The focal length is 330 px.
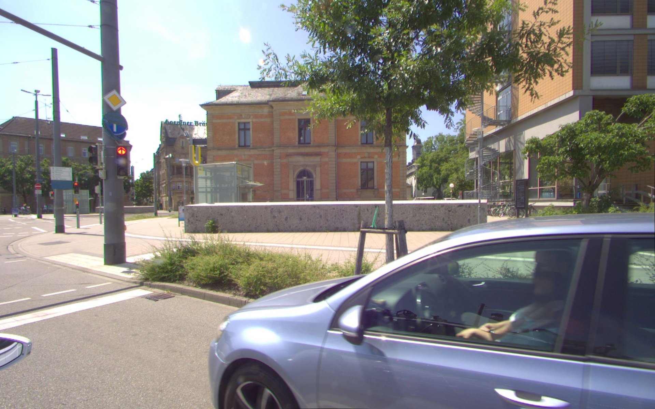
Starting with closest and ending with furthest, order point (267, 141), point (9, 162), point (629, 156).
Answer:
point (629, 156), point (267, 141), point (9, 162)

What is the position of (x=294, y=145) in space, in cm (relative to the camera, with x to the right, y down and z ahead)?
(-325, -614, 3273)

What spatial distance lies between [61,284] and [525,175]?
29252 millimetres

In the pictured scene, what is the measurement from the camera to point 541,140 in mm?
20259

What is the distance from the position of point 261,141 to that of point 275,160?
265 cm

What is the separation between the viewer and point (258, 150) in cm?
3357

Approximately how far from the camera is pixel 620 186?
21784 mm

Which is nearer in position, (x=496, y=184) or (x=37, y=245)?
(x=37, y=245)

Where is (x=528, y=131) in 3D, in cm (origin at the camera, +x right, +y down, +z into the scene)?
(1570, -595, 2622)

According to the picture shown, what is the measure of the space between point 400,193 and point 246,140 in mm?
16362

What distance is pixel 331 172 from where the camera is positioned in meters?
32.6

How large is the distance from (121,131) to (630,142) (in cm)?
2193

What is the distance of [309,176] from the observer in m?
38.8

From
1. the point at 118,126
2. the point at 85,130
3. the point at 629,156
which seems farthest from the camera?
the point at 85,130

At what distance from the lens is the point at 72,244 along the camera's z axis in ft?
45.2

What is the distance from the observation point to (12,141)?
68177 millimetres

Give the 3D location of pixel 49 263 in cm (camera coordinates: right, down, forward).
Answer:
(-790, 146, 951)

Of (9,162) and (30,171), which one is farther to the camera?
(30,171)

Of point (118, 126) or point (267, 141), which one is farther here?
point (267, 141)

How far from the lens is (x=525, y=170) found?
2664 centimetres

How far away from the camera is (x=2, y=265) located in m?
9.21

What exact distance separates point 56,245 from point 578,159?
87.0 ft

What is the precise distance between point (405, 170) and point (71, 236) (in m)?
26.6
